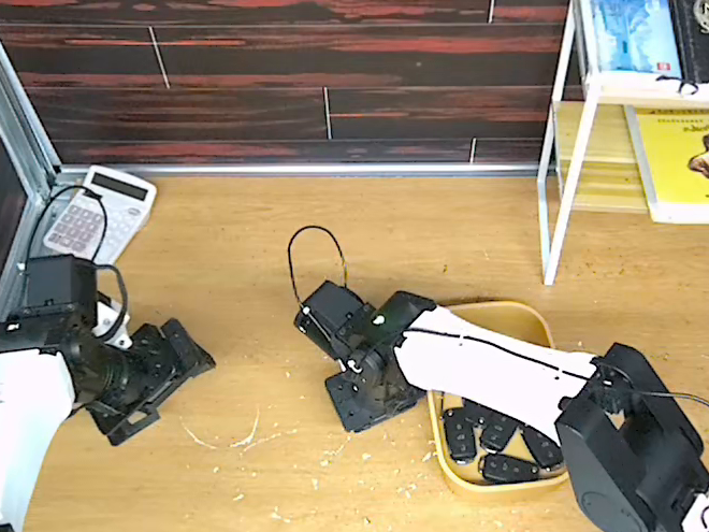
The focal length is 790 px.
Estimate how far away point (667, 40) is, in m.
0.881
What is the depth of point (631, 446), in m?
0.605
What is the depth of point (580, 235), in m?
1.149
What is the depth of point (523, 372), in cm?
61.9
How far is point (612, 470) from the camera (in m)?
0.563
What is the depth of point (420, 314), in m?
0.722
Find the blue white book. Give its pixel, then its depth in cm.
(632, 33), 89.1 cm
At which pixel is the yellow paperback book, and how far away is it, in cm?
(696, 164), 97.2 cm
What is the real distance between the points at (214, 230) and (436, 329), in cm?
56.5
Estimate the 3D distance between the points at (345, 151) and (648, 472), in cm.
77.0
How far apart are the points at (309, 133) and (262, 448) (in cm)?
49.7
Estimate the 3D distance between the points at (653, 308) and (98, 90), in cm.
84.9
